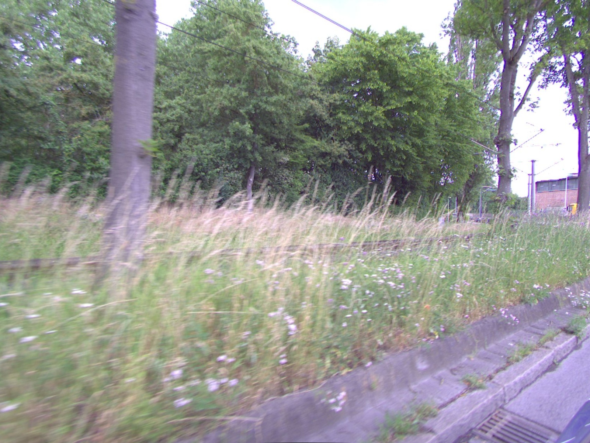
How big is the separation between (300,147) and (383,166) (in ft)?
26.6

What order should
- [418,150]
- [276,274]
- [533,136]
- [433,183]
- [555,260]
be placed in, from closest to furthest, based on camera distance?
[555,260]
[276,274]
[533,136]
[418,150]
[433,183]

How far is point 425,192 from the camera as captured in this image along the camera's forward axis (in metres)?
35.0

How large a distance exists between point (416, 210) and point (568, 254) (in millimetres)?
27903

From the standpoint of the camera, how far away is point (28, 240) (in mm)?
2668

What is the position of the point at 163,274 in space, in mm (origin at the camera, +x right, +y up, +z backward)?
(-3192, -1247, -9022)

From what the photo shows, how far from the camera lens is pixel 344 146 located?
77.8 feet

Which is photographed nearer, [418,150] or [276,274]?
[276,274]

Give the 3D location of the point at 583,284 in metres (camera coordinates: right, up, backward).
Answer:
(4.92, -1.04, -6.09)

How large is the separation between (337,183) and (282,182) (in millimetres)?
5082

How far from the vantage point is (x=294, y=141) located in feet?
69.3

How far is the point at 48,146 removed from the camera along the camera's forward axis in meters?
14.3

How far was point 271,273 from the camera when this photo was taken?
385 inches

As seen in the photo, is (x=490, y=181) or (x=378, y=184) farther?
(x=490, y=181)

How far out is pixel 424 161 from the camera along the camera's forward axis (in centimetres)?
3170

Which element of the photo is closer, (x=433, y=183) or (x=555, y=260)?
(x=555, y=260)

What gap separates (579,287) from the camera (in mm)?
5904

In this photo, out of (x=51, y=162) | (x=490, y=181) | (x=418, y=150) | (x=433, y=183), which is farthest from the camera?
(x=490, y=181)

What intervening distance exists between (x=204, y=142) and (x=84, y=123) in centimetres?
522

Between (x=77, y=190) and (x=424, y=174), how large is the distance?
83.2 feet

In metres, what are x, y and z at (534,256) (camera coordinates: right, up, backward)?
(3.67, -0.52, -5.50)

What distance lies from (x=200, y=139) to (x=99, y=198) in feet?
18.2

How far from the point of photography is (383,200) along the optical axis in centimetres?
2668
